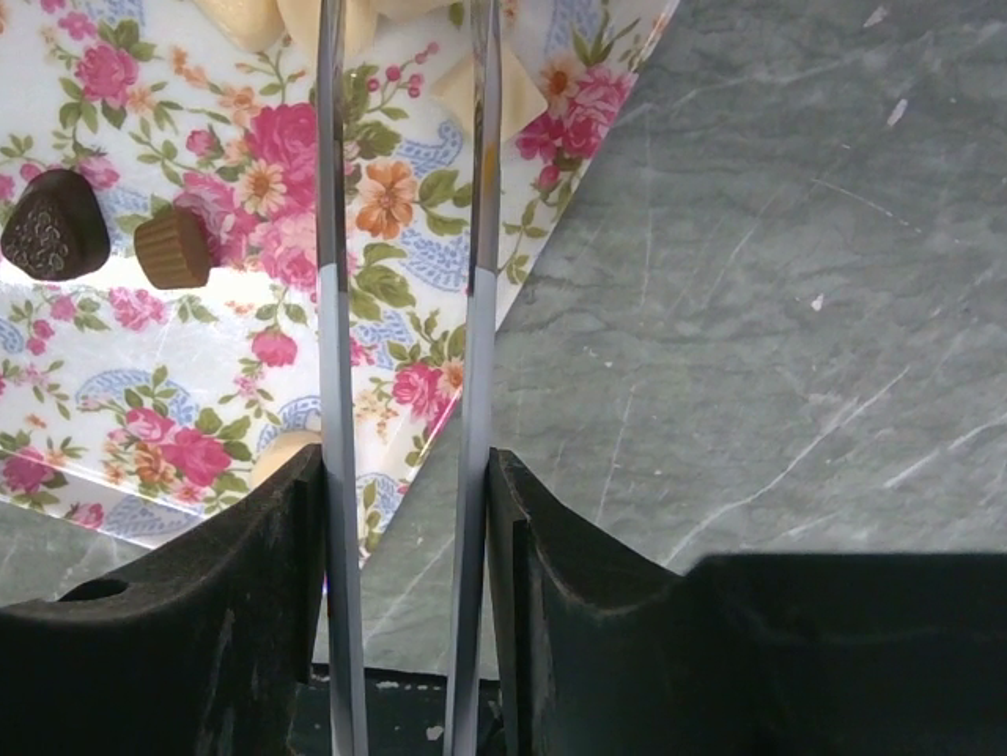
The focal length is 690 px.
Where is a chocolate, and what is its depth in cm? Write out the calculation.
Location: (55, 235)
Endpoints: (34, 180), (67, 279)
Size in pixels = √((67 - 34)² + (279 - 180)²) = 104 px
True size ≈ 3.1 cm
Depth = focal length · true size / size in pixels = 690 · 3.1 / 104 = 20.6 cm
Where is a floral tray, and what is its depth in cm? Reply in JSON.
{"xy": [88, 397], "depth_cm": 25.0}
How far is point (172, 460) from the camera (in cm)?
26.4
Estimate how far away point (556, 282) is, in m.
0.243
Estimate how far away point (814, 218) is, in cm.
23.6
